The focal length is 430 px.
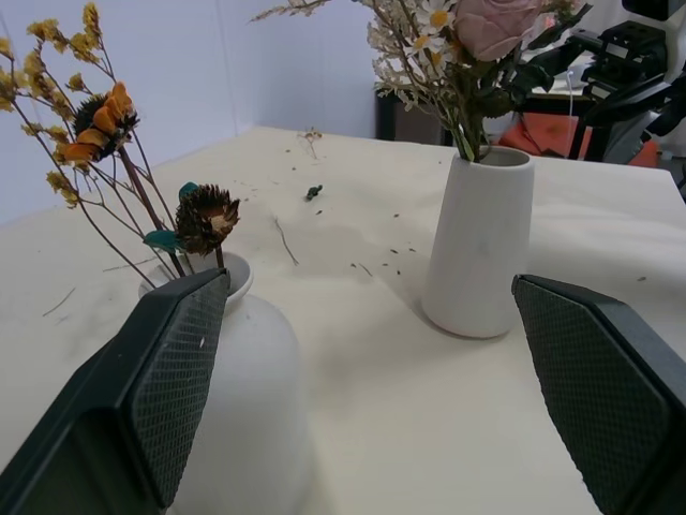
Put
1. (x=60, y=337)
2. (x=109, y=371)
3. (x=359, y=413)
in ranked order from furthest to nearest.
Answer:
(x=60, y=337) → (x=359, y=413) → (x=109, y=371)

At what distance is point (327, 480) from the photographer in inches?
9.09

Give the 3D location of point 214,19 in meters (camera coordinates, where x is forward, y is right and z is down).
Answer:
(0.773, -0.232, -0.443)

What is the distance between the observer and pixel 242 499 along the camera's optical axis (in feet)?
0.62

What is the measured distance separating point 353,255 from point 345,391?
183 mm

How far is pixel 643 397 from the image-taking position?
61mm

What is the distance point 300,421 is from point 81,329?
0.799 feet

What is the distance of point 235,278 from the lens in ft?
0.63

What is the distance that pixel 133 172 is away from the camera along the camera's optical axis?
179 millimetres

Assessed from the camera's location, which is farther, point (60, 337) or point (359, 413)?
point (60, 337)

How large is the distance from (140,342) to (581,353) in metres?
0.07

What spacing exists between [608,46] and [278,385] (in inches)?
12.97

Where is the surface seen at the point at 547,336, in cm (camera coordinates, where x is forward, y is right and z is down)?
(8.9, 4.3, 1.6)

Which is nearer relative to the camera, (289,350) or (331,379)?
(289,350)

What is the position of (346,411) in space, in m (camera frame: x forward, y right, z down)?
(0.271, 0.004, 0.097)

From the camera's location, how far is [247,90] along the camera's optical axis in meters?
0.89

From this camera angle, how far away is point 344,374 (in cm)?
29.8

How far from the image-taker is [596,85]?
1.079 ft

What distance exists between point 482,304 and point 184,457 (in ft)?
0.87

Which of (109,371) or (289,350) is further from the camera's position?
(289,350)

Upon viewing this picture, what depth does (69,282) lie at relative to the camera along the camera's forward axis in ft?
1.37

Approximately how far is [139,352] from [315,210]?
486mm

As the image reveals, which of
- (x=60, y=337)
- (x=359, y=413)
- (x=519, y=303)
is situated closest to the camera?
(x=519, y=303)
